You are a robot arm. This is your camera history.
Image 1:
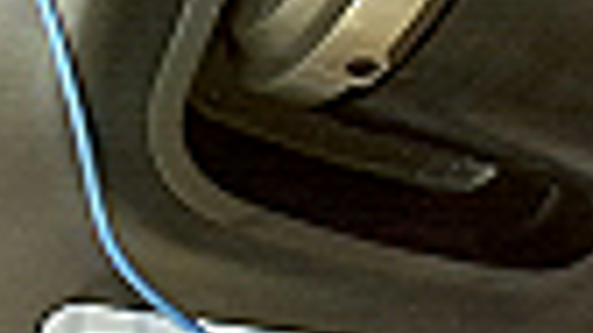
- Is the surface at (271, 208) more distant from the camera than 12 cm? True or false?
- True.
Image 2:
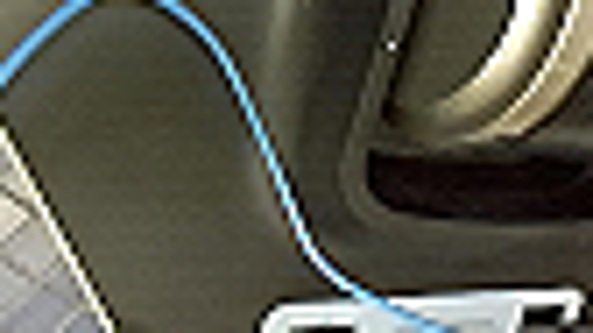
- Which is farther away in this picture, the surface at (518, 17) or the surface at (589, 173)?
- The surface at (589, 173).
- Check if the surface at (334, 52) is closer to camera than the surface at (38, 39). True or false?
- False.
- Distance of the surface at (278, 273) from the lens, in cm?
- 30.1 cm.
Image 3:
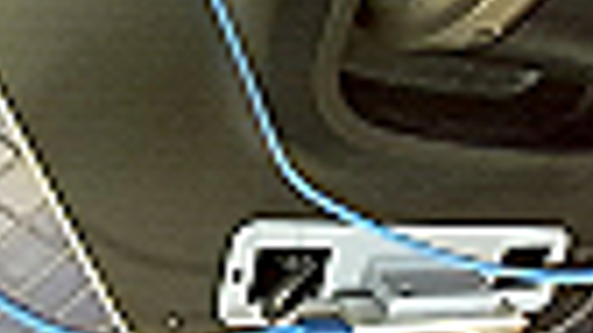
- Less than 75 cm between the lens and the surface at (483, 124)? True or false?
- True.
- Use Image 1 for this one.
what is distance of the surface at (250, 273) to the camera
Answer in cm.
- 24.8 cm.
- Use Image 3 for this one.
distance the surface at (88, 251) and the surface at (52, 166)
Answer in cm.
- 4.0 cm.
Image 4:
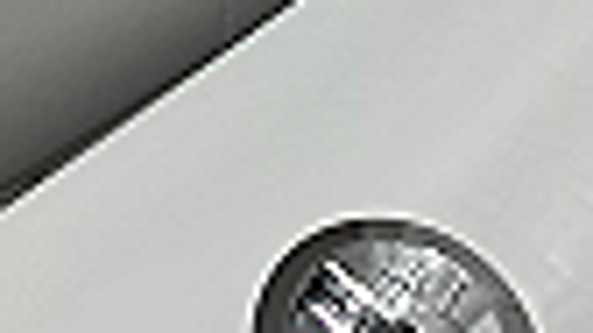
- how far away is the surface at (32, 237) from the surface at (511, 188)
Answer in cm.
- 17.5 cm.
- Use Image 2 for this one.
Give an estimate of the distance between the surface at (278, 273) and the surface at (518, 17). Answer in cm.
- 16.0 cm.
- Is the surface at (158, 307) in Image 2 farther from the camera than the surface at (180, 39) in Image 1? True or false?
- True.
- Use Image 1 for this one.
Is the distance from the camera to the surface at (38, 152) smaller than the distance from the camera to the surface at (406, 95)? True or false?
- False.
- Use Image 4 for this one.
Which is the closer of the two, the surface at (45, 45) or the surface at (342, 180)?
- The surface at (45, 45).
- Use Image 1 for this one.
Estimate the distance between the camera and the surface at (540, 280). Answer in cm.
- 26.9 cm.
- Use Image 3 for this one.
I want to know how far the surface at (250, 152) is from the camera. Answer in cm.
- 28.2 cm.
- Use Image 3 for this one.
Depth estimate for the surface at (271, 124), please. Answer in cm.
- 27.4 cm.
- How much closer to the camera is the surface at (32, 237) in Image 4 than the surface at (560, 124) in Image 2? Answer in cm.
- 3.3 cm.
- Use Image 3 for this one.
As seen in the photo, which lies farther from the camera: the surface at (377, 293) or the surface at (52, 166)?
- The surface at (377, 293).
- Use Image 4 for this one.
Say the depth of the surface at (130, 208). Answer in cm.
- 21.1 cm.
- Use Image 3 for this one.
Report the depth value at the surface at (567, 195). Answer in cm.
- 38.4 cm.
